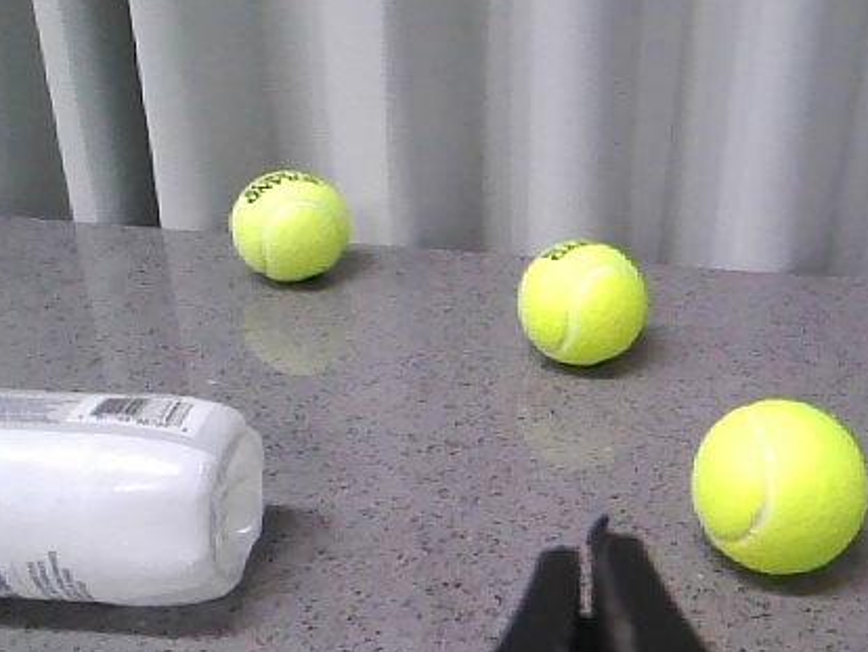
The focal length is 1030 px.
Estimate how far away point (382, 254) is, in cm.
69.7
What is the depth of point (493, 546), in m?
0.415
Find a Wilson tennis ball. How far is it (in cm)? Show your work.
Location: (583, 292)
Endpoints: (537, 257), (627, 347)
Span in the image = sqrt((627 - 537)^2 + (347 - 257)^2) = 127 px
Physical span: about 6.7 cm
Distance = focal length * physical span / span in the image = 1030 * 6.7 / 127 = 54.3 cm
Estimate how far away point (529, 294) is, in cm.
54.0
